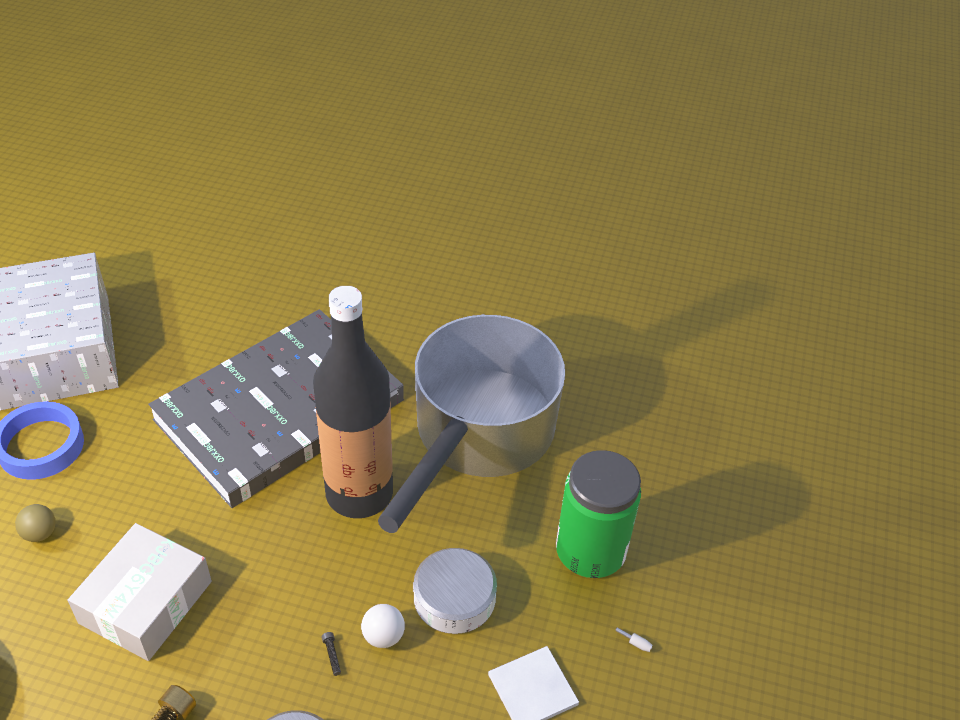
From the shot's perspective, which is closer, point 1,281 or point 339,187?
point 1,281

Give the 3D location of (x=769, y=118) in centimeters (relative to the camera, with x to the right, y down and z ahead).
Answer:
(46.5, -38.8, 175.8)

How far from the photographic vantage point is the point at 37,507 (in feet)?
3.784

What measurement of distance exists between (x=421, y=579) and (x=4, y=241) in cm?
79.7

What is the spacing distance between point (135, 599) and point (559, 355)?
523 millimetres

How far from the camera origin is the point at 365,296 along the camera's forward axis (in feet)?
4.737

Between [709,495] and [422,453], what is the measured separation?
0.332 m

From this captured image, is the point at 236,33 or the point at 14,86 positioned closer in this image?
the point at 14,86

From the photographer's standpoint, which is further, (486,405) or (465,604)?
(486,405)

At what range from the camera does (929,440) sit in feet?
4.304

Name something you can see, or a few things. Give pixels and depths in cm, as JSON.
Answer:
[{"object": "plug", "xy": [636, 640], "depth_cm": 110.5}, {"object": "jar", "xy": [598, 513], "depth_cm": 108.0}]

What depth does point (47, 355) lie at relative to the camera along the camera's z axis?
49.22 inches

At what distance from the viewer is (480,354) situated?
133.7cm

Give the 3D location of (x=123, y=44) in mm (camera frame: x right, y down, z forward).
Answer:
(-598, -529, 1835)

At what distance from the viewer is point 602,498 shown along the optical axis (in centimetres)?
107.3

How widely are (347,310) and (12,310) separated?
51.8 cm

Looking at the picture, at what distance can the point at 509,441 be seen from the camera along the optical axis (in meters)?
1.205

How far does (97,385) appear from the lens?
4.287ft
